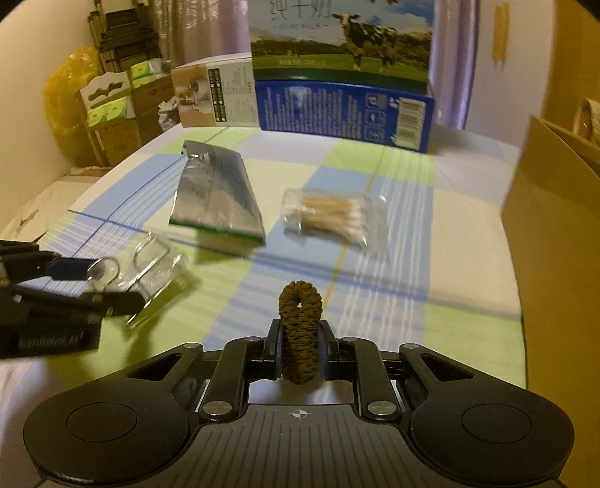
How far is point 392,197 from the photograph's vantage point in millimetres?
293

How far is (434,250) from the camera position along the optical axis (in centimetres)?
23.3

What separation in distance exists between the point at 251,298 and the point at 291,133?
1.067 ft

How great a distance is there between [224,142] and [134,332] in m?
0.34

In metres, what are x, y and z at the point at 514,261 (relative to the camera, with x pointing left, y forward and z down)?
(-0.208, 0.210, 0.000)

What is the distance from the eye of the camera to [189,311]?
0.664 feet

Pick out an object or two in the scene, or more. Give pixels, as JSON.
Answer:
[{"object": "brown hair tie", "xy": [300, 322]}]

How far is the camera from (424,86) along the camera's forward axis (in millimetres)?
305

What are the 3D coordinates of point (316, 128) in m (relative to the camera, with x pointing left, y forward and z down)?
(-0.031, 0.411, -0.210)

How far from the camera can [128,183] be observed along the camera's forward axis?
14.08 inches

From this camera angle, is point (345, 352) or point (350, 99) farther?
point (350, 99)

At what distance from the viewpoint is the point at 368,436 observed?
0.159 ft

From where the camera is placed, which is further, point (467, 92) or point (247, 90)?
point (467, 92)

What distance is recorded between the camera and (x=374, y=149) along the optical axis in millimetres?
380

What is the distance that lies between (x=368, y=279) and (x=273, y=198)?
0.468 ft

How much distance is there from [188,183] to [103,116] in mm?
1045

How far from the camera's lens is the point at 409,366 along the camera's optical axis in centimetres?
7.7

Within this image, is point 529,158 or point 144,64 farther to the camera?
point 144,64
